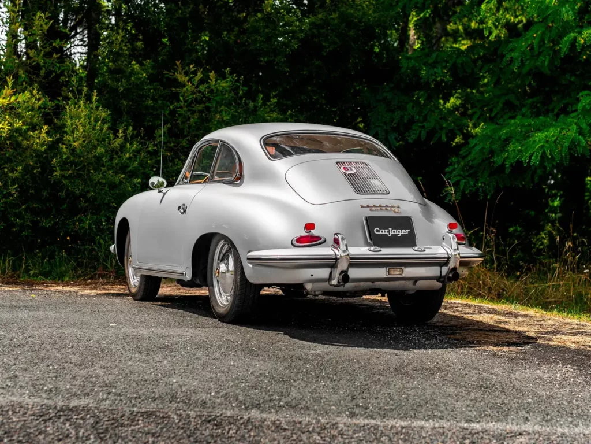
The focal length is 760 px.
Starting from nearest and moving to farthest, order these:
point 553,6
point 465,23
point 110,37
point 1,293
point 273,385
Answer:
point 273,385
point 1,293
point 553,6
point 110,37
point 465,23

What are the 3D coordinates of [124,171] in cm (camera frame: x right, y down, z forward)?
(-269, -79, 1186)

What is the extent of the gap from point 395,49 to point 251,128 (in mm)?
9499

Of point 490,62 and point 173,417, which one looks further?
point 490,62

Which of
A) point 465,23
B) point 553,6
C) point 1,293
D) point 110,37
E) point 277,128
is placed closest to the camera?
point 277,128

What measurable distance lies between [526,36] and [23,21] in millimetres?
8076

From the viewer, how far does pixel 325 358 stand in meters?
4.93

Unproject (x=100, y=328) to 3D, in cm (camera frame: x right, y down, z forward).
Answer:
(-155, 84, 599)

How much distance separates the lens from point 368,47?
15328mm

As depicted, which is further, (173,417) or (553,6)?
(553,6)

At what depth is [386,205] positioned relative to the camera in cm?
598

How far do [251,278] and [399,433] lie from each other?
2.67m

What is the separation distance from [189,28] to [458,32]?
6.54m

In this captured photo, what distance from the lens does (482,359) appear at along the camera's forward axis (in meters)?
5.15

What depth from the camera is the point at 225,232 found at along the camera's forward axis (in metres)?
6.11

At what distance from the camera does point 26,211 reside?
11.5 meters

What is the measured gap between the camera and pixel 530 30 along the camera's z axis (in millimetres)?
11641

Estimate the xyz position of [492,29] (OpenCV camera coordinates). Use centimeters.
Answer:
(393, -384, 1512)

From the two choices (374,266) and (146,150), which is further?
(146,150)

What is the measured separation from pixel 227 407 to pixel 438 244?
2948 millimetres

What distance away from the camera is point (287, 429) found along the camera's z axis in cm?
335

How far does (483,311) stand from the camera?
789cm

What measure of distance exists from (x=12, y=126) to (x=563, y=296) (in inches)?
323
